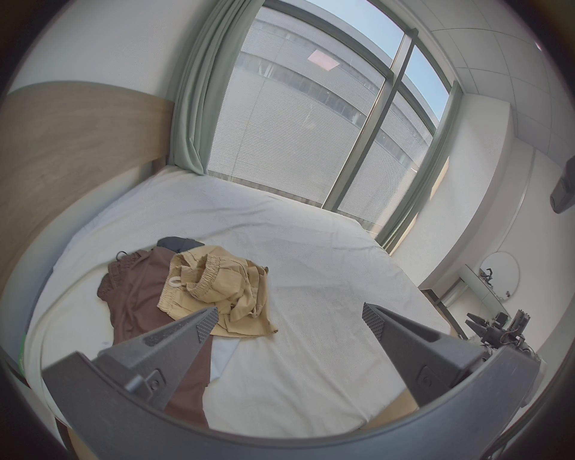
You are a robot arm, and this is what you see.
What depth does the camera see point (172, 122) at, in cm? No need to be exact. It's roughly 77 centimetres from the lens.
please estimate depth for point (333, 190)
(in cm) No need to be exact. 164 centimetres.
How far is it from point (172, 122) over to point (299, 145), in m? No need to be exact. Around 1.05 metres.
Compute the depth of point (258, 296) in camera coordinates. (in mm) 418 millimetres from the camera.
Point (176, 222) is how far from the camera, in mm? 540 millimetres, roughly.
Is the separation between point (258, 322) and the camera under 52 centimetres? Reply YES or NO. YES
